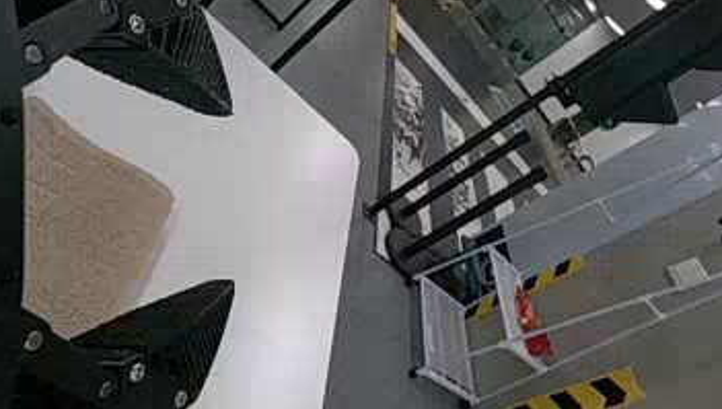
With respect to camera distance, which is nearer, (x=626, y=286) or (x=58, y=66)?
(x=58, y=66)

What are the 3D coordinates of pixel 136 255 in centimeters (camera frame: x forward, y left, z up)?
(43.6, 20.9, -4.8)

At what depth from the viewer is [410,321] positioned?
2207 millimetres

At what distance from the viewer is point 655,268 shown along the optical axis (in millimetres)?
1853

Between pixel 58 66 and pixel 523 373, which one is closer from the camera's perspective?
pixel 58 66

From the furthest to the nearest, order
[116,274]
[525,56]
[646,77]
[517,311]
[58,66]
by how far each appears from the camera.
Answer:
[525,56], [517,311], [646,77], [58,66], [116,274]

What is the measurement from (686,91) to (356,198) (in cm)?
554.4

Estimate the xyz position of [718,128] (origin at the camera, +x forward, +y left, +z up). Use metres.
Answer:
(2.043, -1.770, 0.376)

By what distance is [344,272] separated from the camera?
2020mm

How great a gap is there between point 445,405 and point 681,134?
5.995 ft

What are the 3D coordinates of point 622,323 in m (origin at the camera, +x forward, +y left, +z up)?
(1.822, -1.117, -0.511)

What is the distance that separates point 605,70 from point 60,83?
6.330 feet

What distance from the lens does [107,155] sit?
1.517 feet

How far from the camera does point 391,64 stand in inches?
162.48

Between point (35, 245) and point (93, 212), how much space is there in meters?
0.056

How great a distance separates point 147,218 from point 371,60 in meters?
3.545

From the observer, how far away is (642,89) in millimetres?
1733

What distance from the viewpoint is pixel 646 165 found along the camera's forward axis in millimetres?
2213

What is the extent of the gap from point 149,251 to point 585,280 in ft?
6.908

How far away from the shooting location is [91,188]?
0.432 metres

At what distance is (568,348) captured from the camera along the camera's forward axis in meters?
1.936

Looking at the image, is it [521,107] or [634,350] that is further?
[521,107]

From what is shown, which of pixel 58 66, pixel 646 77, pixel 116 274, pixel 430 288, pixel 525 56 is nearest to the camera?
pixel 116 274
